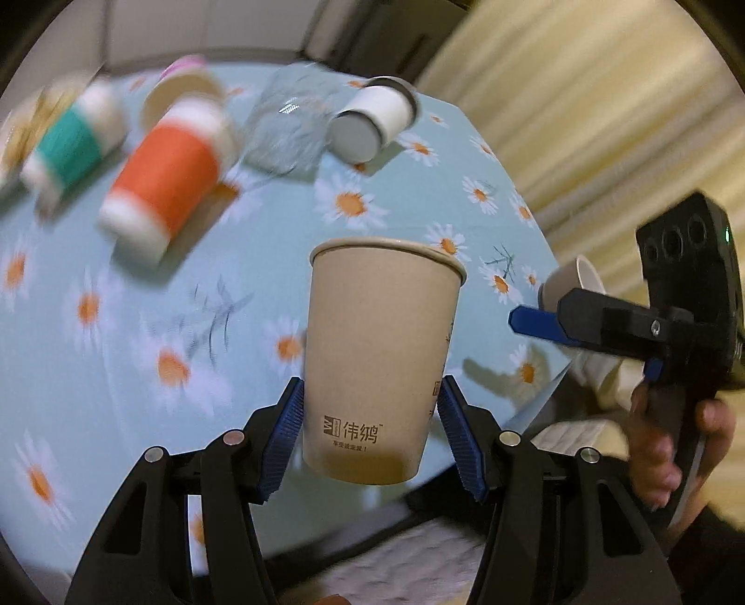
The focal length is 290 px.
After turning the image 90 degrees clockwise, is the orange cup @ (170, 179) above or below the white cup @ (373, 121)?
Above.

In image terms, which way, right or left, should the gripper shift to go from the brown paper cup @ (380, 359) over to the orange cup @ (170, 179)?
Left.

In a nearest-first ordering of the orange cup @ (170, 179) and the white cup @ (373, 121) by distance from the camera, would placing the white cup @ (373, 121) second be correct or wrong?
Correct.

